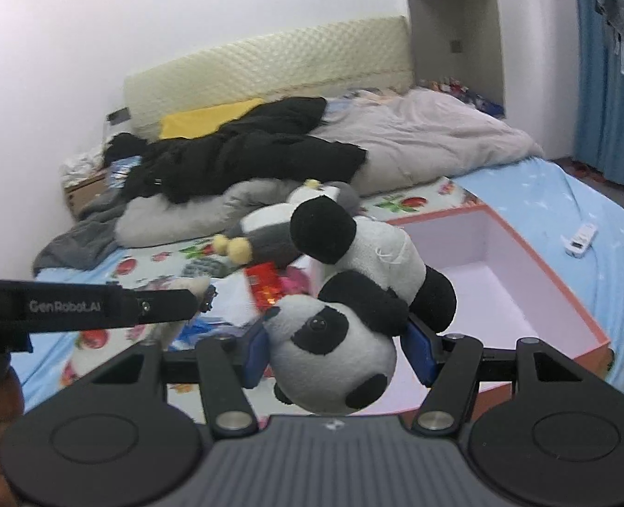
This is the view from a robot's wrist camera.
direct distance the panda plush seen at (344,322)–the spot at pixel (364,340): 0.4 inches
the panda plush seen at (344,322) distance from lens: 4.7 inches
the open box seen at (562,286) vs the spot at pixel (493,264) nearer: The open box seen at (562,286)
